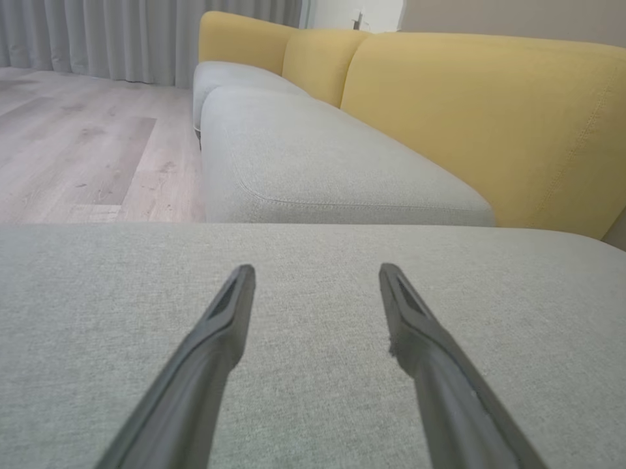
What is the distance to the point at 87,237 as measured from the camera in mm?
263

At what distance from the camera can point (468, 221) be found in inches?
24.63

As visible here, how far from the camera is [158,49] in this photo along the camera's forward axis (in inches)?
114.13

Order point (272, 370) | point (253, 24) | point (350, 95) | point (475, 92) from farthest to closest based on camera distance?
point (253, 24) → point (350, 95) → point (475, 92) → point (272, 370)

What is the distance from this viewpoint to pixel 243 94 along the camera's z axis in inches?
44.39

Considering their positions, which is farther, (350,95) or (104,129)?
(104,129)

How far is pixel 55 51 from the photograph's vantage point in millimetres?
2667

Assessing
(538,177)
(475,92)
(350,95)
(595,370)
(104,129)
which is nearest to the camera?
(595,370)

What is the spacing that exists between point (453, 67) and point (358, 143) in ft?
1.244

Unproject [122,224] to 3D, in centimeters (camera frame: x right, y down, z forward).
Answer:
(-17.8, -0.9, 29.9)

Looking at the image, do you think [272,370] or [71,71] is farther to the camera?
[71,71]

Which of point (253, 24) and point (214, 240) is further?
point (253, 24)

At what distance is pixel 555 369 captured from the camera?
0.673 ft

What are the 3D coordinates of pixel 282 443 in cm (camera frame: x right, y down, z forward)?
(-1.4, 9.4, 13.8)

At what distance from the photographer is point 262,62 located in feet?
7.963

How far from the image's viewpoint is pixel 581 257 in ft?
1.341

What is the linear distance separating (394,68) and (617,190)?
76.7 centimetres

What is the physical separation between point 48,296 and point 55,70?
3580 mm

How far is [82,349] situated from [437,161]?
91.6cm

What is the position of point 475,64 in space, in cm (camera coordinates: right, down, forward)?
(40.9, -42.9, 80.5)

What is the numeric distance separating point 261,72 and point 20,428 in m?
2.110

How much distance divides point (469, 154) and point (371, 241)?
604mm

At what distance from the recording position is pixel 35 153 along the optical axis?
1.245 metres
